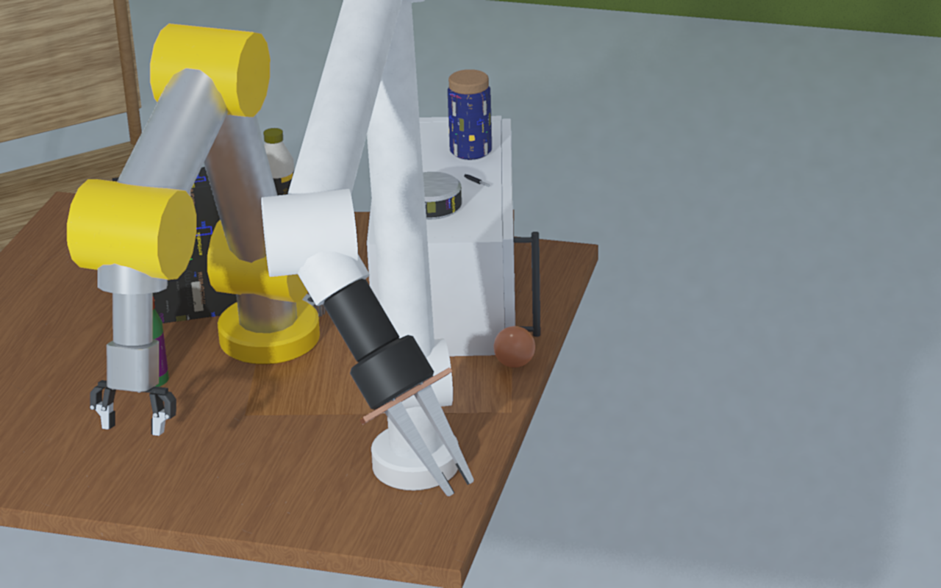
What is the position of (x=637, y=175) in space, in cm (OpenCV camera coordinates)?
(42.9, -30.4, 528.0)

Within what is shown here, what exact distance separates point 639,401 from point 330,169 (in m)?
2.29

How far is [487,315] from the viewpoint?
2.83 m

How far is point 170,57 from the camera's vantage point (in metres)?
2.56

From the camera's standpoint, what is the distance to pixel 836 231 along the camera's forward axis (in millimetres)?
4993

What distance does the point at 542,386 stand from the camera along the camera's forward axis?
9.223 feet

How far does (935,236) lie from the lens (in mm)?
4956

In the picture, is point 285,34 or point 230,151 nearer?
point 230,151

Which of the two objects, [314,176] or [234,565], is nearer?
[314,176]

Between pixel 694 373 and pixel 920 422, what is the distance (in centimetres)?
49.7

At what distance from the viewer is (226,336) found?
285.9 centimetres

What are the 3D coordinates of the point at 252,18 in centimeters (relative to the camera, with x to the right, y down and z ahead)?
(-66.2, -83.6, 625.7)

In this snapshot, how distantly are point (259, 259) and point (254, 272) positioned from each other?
0.063ft

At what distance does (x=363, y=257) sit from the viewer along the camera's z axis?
10.201 feet

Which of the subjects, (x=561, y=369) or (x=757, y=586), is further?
(x=561, y=369)

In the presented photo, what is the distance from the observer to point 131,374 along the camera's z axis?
2473mm

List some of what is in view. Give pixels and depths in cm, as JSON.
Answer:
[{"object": "jar", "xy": [470, 115], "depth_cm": 294.1}]

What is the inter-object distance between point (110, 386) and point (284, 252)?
18.65 inches
